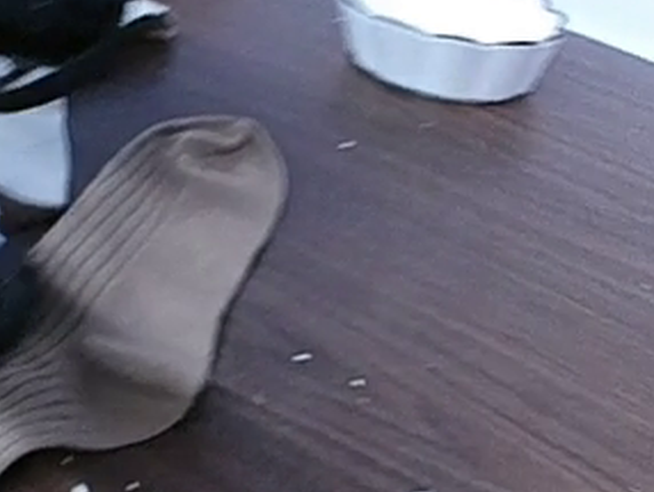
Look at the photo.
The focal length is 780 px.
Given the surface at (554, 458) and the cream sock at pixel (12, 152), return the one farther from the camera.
the cream sock at pixel (12, 152)

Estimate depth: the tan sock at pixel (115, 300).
approx. 27.2 centimetres

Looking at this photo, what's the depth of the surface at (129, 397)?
approx. 23.8 centimetres

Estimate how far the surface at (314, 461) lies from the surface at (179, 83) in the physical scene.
approx. 25.3 centimetres

